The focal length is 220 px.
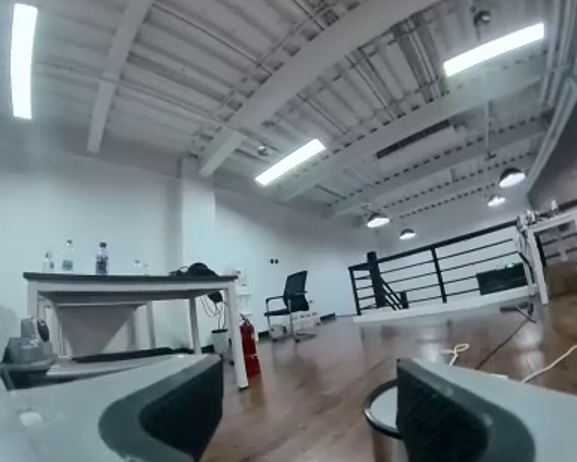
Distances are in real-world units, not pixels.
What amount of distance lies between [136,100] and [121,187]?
114.0cm

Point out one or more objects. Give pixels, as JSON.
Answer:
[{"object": "wastebasket", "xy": [384, 461]}]

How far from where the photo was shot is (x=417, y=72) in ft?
7.612

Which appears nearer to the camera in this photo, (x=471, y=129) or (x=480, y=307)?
(x=480, y=307)

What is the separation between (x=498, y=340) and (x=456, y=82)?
331.6 centimetres

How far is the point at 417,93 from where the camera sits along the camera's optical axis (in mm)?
2599

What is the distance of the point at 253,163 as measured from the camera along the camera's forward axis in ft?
12.850

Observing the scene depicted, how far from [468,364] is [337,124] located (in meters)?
3.351

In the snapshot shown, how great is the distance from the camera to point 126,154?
2.849 meters

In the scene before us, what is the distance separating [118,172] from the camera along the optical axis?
8.975ft

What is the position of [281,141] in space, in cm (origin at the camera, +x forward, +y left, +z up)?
(349.4, 12.0, 143.3)

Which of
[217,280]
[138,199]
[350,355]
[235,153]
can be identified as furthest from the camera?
[235,153]

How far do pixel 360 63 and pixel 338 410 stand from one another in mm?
3189

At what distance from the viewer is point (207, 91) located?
244.0 centimetres

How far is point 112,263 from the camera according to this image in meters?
2.423

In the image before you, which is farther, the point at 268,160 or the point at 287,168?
the point at 268,160

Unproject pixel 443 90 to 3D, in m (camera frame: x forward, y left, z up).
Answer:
(2.552, -2.180, 2.088)

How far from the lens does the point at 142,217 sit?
9.346 feet
